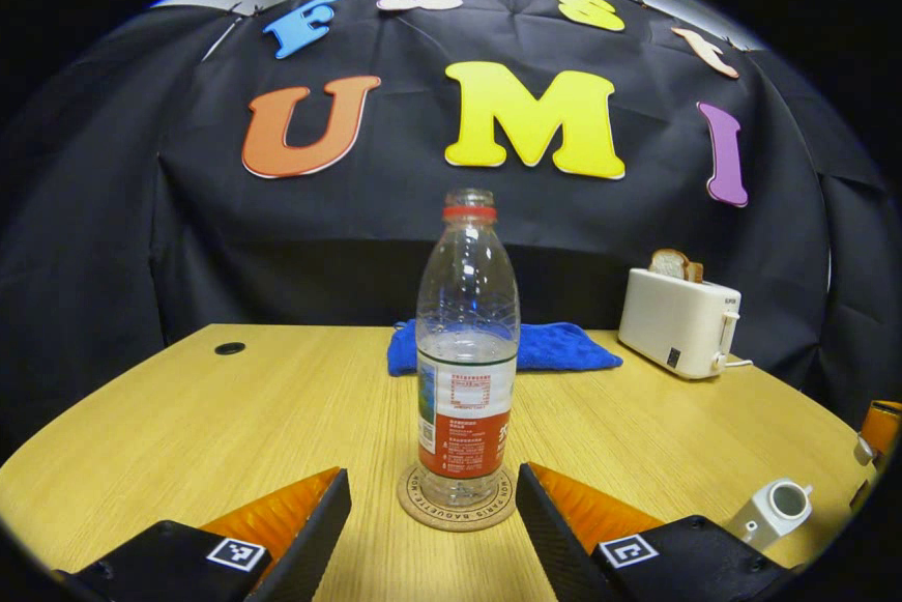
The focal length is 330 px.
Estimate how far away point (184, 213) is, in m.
0.492
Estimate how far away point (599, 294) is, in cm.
55.8
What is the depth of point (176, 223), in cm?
49.6
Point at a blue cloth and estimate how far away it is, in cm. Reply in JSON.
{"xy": [557, 346], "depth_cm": 43.9}
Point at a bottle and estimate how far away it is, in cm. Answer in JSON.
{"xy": [469, 289], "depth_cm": 14.9}
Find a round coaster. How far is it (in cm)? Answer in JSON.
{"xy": [484, 515], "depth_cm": 18.1}
